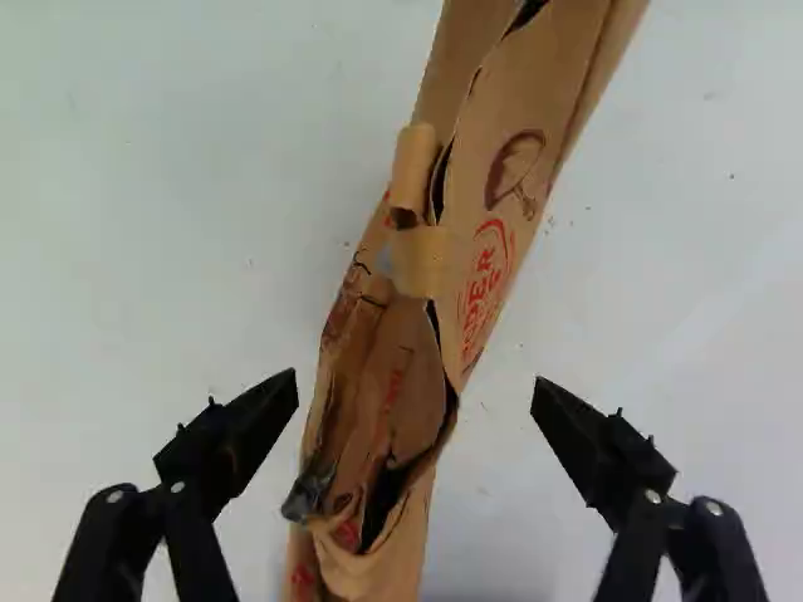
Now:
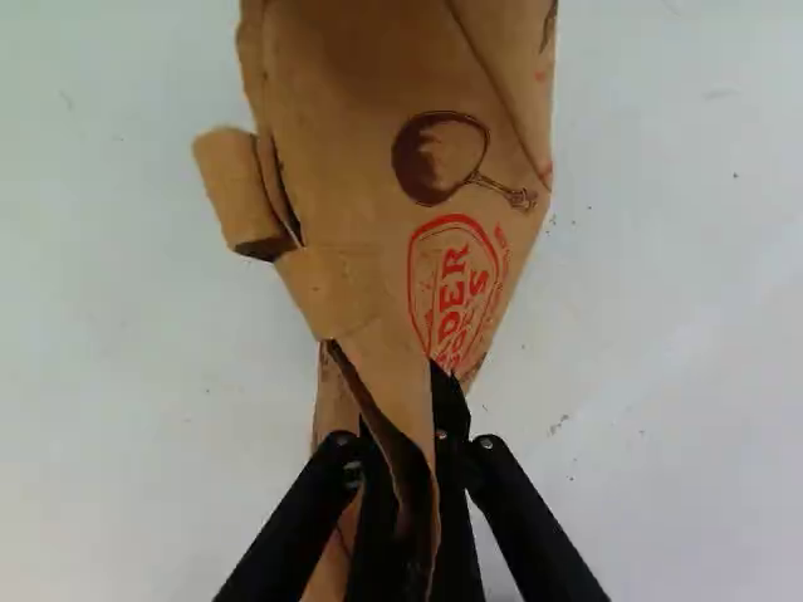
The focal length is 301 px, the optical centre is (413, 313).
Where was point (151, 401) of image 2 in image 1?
[149, 399]
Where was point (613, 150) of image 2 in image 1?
[611, 151]
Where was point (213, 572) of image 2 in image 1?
hidden
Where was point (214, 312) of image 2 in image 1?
[212, 310]
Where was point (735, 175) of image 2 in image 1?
[732, 176]
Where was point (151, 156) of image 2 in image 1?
[150, 154]
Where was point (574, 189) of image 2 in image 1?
[572, 189]
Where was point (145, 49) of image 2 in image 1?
[144, 47]
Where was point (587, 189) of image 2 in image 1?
[584, 189]
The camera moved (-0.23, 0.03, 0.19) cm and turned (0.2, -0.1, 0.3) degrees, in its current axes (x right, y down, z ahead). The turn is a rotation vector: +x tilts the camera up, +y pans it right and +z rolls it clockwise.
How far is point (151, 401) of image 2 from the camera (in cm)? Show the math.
Same point in image 1: (149, 399)
Lens distortion: small
Without the rotation = (149, 399) rotated by (-0.2, 0.1, -0.3) degrees = (150, 401)
Parallax in x = 150 - 151 = -1 px, too small to triangulate
Estimated depth: about 46.5 cm
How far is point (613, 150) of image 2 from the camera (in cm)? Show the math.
Same point in image 1: (611, 151)
Lens distortion: small
Without the rotation = (611, 151) rotated by (-0.2, 0.1, -0.3) degrees = (611, 151)
Parallax in x = 611 - 613 = -2 px, too small to triangulate
Estimated depth: about 38.1 cm
